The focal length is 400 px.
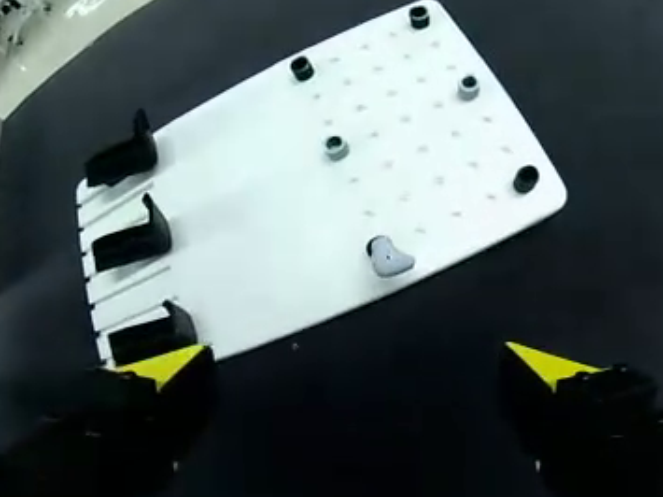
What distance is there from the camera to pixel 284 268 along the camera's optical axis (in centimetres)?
20.6

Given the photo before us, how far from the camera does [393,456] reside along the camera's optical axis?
0.578 ft

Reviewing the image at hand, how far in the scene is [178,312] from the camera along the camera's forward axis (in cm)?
19.1

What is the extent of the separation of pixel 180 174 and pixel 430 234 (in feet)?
0.520

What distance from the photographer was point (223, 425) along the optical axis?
20.2cm

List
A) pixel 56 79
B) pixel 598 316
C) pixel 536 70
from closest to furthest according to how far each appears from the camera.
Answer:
pixel 598 316, pixel 536 70, pixel 56 79

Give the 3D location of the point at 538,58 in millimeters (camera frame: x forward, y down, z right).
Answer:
(194, -113, 124)

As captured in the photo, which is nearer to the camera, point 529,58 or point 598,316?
point 598,316

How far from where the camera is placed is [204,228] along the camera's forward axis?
0.224 metres

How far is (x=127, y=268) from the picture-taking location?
0.235m

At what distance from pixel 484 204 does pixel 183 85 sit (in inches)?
8.87

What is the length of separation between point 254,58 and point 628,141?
24.7 centimetres

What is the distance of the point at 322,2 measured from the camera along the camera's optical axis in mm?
246

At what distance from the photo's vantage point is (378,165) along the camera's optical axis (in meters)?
0.204

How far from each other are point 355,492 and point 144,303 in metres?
0.163

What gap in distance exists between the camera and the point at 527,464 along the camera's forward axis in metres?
0.157

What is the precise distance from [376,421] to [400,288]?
0.223ft

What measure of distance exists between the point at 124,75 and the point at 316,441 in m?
0.319

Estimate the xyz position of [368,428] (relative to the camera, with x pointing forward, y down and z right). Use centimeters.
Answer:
(18.2, 9.0, 1.7)

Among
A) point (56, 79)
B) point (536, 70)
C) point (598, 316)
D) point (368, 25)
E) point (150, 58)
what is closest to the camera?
point (598, 316)

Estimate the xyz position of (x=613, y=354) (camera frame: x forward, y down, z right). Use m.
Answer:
(0.156, 0.057, 0.138)

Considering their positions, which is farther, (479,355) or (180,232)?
(180,232)

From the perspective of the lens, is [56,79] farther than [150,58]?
Yes
